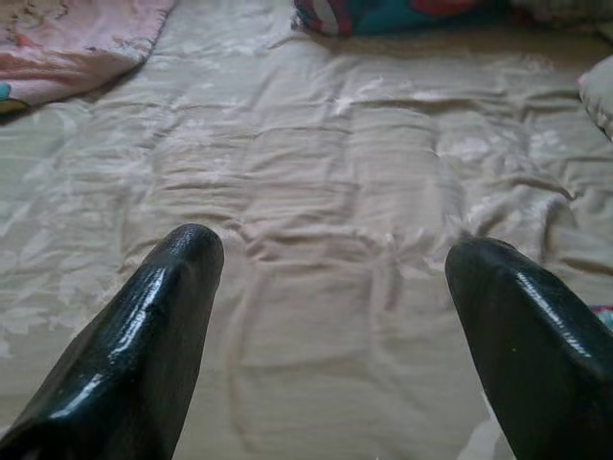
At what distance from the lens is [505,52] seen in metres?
0.779

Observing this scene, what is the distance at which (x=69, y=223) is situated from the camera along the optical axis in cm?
46.7

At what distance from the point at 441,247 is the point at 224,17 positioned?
81.3 cm

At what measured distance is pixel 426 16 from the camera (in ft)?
2.666

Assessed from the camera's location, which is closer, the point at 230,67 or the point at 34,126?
the point at 34,126

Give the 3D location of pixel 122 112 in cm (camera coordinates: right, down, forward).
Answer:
(-30.9, -19.8, 64.6)

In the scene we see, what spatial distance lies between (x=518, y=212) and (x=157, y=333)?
1.623 ft

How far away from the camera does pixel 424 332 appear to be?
1.191 feet

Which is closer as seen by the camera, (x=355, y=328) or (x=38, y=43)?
(x=355, y=328)

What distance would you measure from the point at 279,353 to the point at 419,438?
135 millimetres

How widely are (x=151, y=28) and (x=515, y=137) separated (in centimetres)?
77.6

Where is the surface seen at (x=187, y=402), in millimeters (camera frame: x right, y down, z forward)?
(-24, 36, 79)

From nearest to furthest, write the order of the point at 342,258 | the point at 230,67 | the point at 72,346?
the point at 72,346
the point at 342,258
the point at 230,67

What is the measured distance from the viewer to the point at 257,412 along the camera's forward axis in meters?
0.316

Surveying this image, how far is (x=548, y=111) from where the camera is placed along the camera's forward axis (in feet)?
2.077

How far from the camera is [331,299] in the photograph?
0.390 metres

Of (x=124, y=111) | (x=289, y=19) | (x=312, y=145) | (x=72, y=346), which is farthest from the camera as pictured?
(x=289, y=19)

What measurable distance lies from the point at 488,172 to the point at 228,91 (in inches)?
18.17

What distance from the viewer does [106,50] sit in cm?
70.7

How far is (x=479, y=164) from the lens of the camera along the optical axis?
1.792ft

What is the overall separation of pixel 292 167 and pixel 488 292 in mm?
477

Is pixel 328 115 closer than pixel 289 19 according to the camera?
Yes

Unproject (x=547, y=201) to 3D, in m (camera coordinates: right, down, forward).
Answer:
(0.307, -0.036, 0.480)
